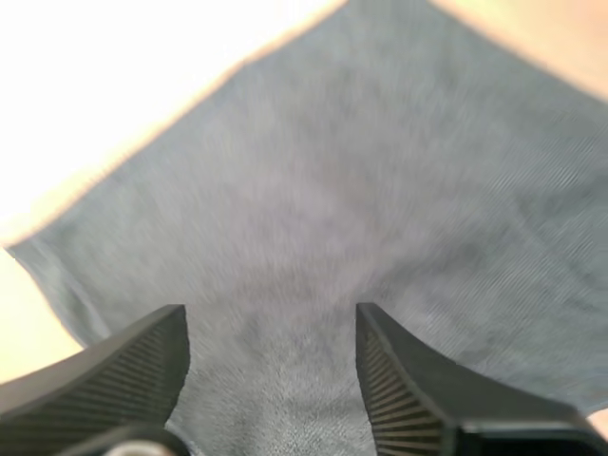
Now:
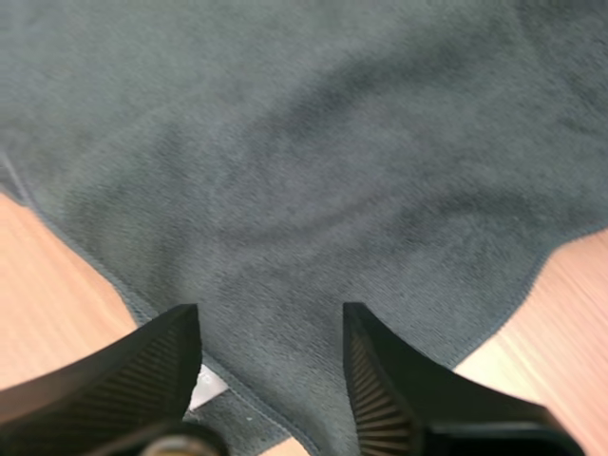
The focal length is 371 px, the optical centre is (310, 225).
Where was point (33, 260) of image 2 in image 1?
hidden
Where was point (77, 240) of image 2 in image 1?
hidden
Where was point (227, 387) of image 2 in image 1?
out of view
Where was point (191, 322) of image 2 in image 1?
on the gripper
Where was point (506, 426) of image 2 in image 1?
on the gripper
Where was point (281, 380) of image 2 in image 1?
out of view
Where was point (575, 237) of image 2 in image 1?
out of view
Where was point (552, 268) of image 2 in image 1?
out of view
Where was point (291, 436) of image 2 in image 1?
out of view
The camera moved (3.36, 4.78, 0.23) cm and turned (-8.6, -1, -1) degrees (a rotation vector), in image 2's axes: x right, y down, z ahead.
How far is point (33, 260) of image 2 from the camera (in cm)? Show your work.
Same point in image 1: hidden, so can't triangulate
Depth by eye ≈ 19.8 cm
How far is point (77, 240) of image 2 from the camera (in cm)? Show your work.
Same point in image 1: hidden, so can't triangulate
Depth by eye ≈ 19.3 cm
